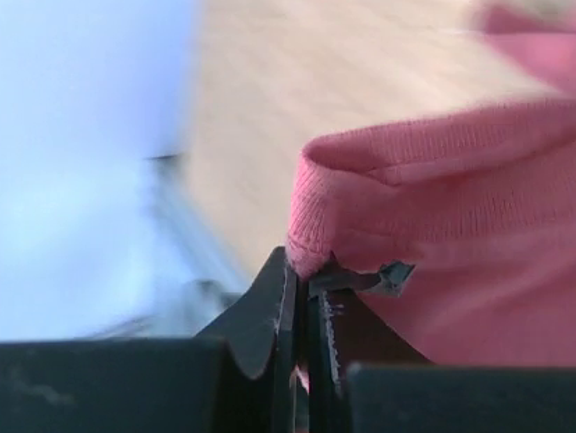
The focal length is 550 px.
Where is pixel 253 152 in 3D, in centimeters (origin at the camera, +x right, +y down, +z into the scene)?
(-2.7, -5.3, 44.7)

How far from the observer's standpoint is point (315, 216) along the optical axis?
11.3 cm

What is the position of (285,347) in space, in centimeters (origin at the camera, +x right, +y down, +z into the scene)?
(0.0, 1.9, 8.1)

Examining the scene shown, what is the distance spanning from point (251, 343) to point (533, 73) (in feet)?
0.592

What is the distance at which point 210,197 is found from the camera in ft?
1.759

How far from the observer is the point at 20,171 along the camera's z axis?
1.874 ft

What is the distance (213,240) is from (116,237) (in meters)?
0.205

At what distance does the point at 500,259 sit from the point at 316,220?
0.067 metres

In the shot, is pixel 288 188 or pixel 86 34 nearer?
pixel 288 188

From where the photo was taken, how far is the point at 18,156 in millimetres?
560

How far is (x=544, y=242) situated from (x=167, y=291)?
1.986 ft

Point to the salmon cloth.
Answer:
(564,234)

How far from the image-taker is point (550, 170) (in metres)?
0.145

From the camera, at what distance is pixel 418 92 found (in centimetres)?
28.8

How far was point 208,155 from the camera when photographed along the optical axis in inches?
20.44

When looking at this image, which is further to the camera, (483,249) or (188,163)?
(188,163)

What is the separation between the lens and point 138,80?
0.576m

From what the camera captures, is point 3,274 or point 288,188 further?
point 3,274
